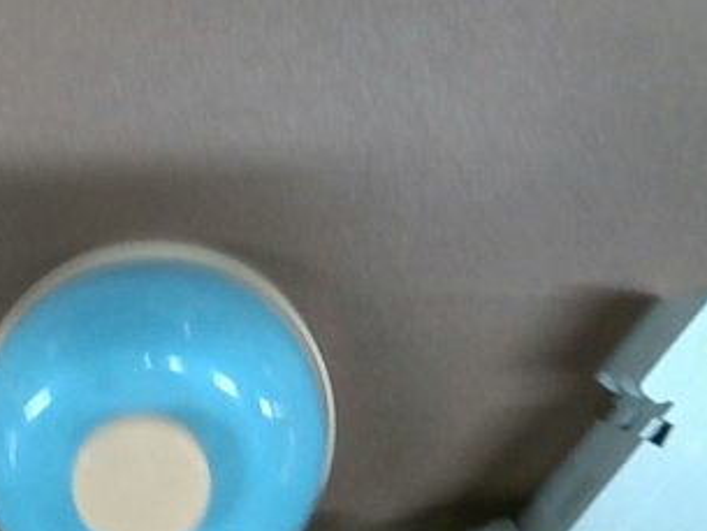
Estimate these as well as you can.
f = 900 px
Input: Could you estimate how far the blue bell at (154,460) is from the camera? No need to be exact.
Output: About 127 millimeters.
Input: What's the length of the vector from the spot at pixel (124,481) to the spot at pixel (93,323)? No need to be exact.
Output: I get 24 millimeters.
Input: The spot at pixel (124,481) is how far from the camera? No need to be exact.
Output: Approximately 126 millimeters.
Input: depth from camera for the spot at pixel (664,235)
No need to be exact.
Output: The depth is 177 millimeters.
Input: what depth is the spot at pixel (93,323) at
No need to be exact.
Output: Close to 133 millimeters.
